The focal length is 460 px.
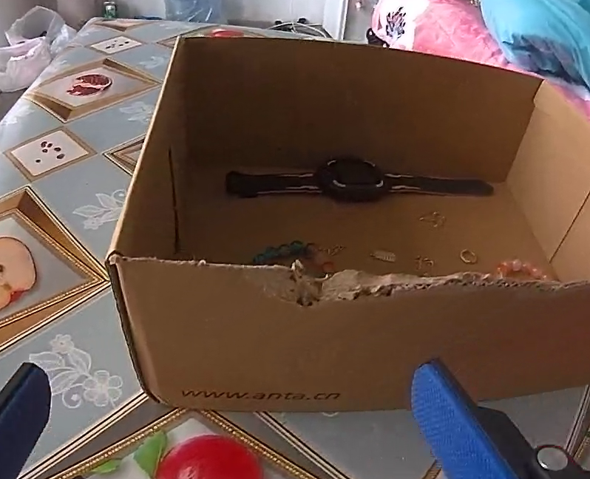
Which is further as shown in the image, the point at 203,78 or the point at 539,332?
the point at 203,78

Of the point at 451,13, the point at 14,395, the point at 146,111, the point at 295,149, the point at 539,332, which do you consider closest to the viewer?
the point at 14,395

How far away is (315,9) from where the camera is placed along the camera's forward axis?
211.9 cm

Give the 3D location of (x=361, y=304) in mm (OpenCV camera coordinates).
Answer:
(24, 23, 158)

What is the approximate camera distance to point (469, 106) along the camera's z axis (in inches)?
13.77

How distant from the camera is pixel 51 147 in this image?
14.39 inches

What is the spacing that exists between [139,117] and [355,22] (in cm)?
189.4

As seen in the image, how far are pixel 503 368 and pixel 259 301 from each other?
13.9 centimetres

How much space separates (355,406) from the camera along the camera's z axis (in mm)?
224

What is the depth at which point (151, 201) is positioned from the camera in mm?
194

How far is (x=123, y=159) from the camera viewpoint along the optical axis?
36.6 centimetres

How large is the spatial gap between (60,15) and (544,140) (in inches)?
76.15

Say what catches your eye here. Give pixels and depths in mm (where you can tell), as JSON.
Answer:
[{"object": "open cardboard box", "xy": [378, 341], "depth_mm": 177}, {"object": "gold ring", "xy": [468, 256]}, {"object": "black wristwatch", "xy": [352, 179], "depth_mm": 353}, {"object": "fruit-print cloth", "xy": [52, 216], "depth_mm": 304}]

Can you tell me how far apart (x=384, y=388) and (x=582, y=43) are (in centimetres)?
55.9

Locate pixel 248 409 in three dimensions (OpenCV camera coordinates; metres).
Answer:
(-0.022, 0.087, 0.220)

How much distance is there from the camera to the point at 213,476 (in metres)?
0.19

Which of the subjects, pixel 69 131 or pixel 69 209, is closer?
pixel 69 209

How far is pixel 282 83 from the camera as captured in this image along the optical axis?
12.86 inches
